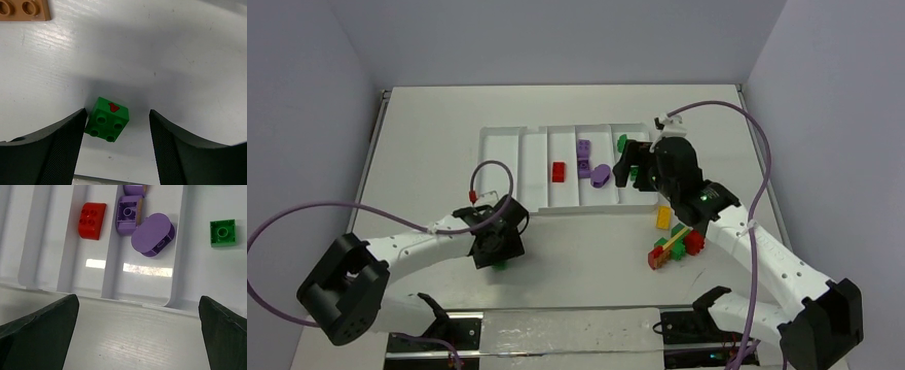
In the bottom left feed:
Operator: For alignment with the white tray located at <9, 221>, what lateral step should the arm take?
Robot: Left by 26.9 cm
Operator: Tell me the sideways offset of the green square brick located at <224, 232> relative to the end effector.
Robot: Right by 10.9 cm
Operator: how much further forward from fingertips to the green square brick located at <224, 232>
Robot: 15.3 cm
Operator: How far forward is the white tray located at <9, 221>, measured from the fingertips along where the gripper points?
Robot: 28.1 cm
